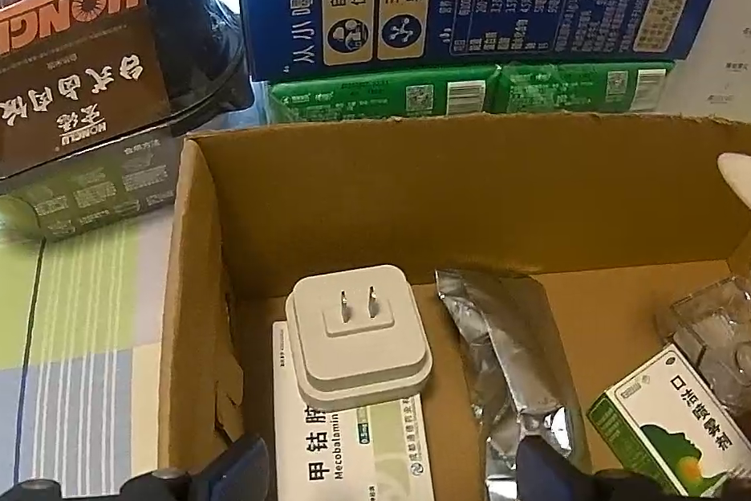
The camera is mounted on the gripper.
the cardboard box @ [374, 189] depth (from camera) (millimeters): 272
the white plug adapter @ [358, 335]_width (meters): 0.064
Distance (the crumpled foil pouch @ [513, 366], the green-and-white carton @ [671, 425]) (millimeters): 92
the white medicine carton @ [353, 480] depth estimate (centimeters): 26.2
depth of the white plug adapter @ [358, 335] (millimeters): 279
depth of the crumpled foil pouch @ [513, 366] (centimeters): 26.8
